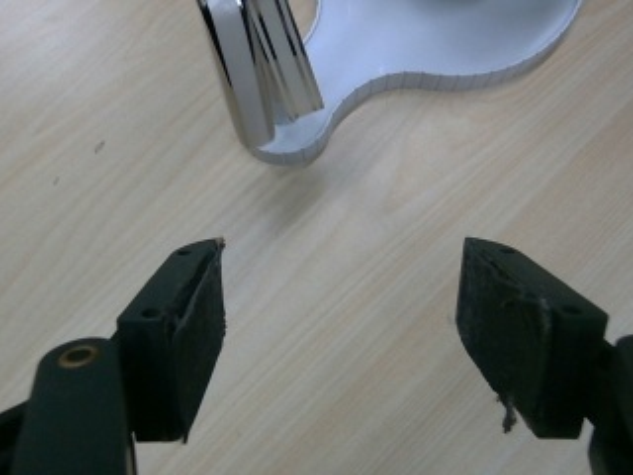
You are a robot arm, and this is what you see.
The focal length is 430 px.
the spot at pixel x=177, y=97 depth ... 0.268 metres.
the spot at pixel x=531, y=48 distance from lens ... 0.253 metres.
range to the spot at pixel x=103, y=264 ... 0.244 metres.
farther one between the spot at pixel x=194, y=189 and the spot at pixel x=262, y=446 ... The spot at pixel x=194, y=189.
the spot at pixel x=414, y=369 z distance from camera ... 0.225 metres.
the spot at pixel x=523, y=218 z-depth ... 0.242 metres.
